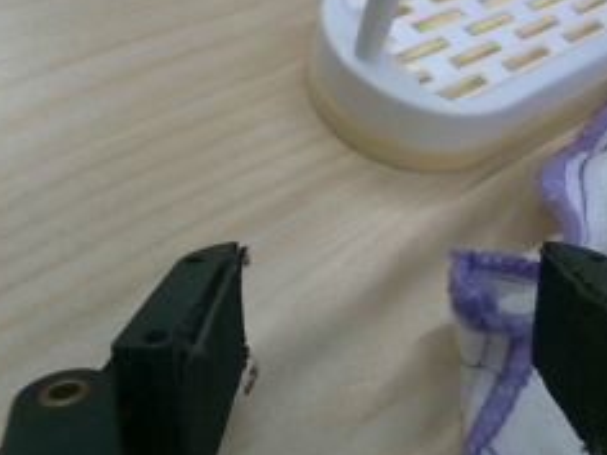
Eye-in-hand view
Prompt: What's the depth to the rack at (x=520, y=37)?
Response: approximately 18.3 cm

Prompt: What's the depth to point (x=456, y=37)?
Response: approximately 17.8 cm

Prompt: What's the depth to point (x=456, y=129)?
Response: approximately 14.7 cm

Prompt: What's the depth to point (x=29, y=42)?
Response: approximately 17.1 cm

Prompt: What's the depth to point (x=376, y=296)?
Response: approximately 14.0 cm

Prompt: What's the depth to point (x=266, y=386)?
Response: approximately 12.5 cm

